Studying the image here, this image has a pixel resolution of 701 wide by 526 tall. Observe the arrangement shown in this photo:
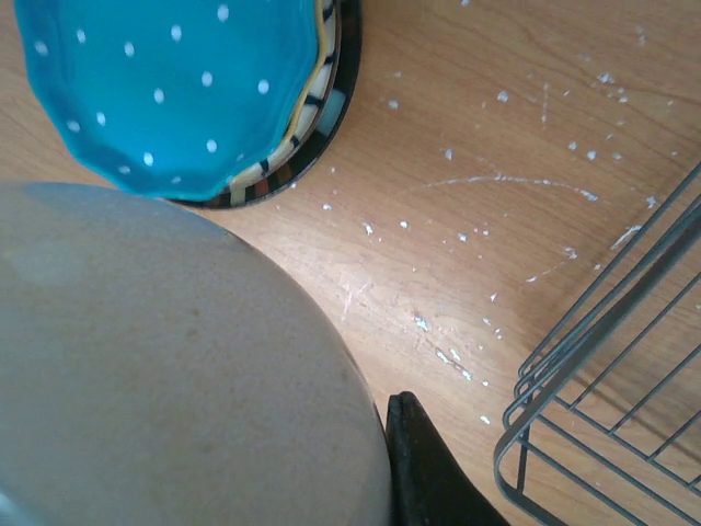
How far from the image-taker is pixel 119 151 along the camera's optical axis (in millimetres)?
278

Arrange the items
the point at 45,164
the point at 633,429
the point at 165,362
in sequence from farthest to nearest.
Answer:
the point at 45,164, the point at 633,429, the point at 165,362

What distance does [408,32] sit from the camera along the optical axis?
0.870 feet

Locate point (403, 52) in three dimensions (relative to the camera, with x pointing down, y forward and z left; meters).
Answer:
(-0.132, 0.269, -0.034)

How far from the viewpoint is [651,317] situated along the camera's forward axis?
27.6 cm

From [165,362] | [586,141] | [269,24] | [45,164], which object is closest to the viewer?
[165,362]

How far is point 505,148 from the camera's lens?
0.270m

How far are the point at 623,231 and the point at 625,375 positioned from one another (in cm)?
10.1

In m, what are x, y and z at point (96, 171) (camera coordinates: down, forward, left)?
(-0.057, 0.270, 0.161)

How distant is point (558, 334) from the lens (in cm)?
29.4

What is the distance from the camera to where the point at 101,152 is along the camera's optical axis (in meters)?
0.275

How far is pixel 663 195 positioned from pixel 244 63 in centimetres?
25.9

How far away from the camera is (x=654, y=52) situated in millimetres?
235

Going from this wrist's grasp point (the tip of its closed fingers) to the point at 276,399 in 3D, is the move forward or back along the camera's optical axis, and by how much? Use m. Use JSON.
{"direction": "back", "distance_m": 0.031}

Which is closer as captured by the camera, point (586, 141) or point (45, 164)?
point (586, 141)

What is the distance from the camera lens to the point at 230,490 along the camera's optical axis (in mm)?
52

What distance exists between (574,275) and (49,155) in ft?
1.402

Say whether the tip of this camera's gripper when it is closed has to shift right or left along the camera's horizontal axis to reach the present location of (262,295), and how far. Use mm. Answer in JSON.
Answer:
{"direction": "left", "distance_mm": 18}

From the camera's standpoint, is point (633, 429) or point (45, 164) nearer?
point (633, 429)

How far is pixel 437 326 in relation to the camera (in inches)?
12.48

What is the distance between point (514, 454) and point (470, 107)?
0.260 meters

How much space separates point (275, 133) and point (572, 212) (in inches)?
7.45

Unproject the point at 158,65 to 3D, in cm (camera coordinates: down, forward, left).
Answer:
(-11.9, 25.8, 11.7)

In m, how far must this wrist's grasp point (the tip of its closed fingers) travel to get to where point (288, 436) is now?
0.036

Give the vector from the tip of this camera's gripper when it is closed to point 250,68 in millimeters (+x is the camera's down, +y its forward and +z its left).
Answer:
(-142, 147, 58)

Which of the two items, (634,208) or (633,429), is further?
(633,429)

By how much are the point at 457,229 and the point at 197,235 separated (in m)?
0.232
